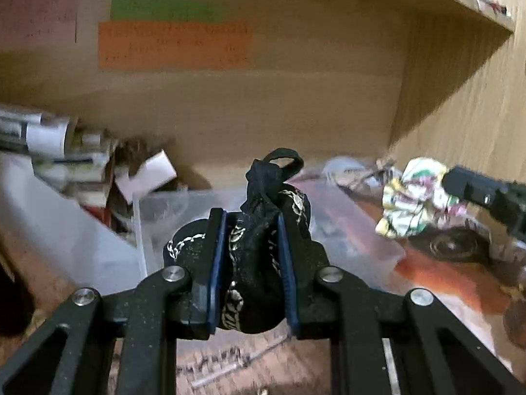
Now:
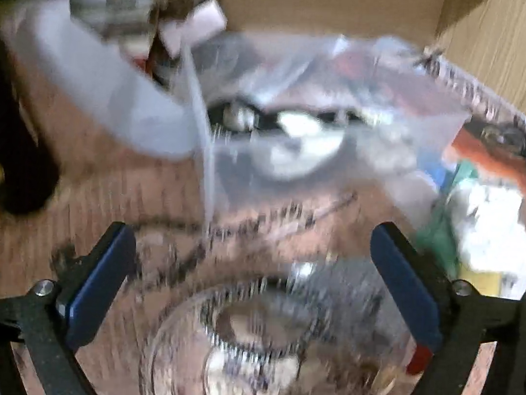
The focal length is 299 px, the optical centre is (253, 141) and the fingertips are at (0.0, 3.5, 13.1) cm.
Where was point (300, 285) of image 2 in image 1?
out of view
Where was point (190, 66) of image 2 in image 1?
[138, 220]
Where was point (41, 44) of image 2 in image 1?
[9, 197]
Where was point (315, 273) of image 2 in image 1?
out of view
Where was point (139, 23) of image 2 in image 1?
[94, 181]
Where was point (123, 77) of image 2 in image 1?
[84, 225]
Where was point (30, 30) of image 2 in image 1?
[0, 185]
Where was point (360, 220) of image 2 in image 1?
[293, 358]
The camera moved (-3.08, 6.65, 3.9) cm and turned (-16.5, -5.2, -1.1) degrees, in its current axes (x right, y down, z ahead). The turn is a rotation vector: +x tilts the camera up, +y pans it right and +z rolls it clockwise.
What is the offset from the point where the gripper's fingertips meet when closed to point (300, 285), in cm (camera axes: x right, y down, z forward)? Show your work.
In image 1: out of view, so can't triangulate
Depth by eye ≈ 15.5 cm
Right of the camera ≈ 2.7 cm
Down from the camera ≈ 8.2 cm
From the fingertips = (right, down, depth) - fingertips = (2.7, 8.2, 15.5) - (0.0, 3.5, 13.1) = (2.7, 4.7, 2.4) cm
Would the fingertips close on that exact spot? no
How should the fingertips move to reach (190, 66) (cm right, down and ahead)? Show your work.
In image 1: (138, 220)
Lens distortion: too large to triangulate
Depth by eye ≈ 23.1 cm
Right of the camera ≈ -5.0 cm
Down from the camera ≈ -6.1 cm
From the fingertips = (right, down, depth) - fingertips = (-5.0, -6.1, 23.1) - (0.0, 3.5, 13.1) = (-5.0, -9.6, 10.0) cm
Would the fingertips close on that exact spot? no
